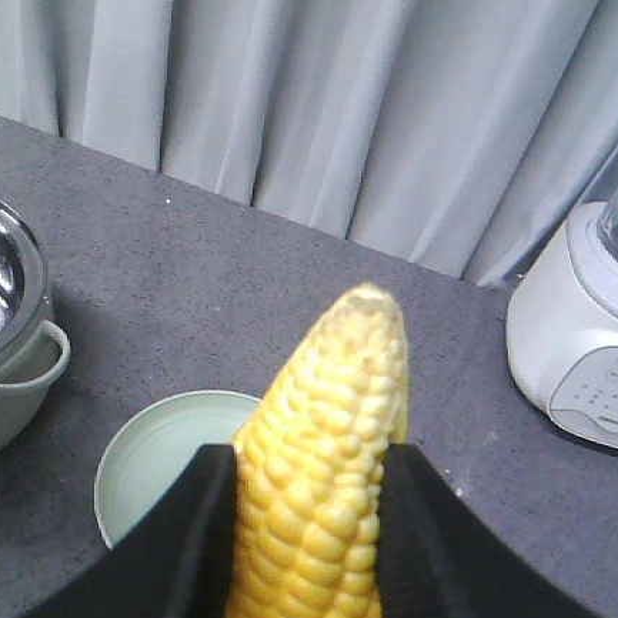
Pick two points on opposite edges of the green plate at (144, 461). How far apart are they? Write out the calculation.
Actual size ~ 15.1 cm
Endpoints: (94, 506), (223, 391)
Size in pixels = sqrt((223 - 94)**2 + (506 - 391)**2) = 173 px
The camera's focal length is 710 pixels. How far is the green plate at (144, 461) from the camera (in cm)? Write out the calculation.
Distance = focal length * actual size / size in pixels = 710 * 15.1 / 173 = 62.0 cm
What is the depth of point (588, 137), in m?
0.72
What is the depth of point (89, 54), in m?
0.81
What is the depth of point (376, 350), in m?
0.11
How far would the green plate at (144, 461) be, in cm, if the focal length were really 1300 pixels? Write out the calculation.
Distance = focal length * actual size / size in pixels = 1300 * 15.1 / 173 = 113.5 cm
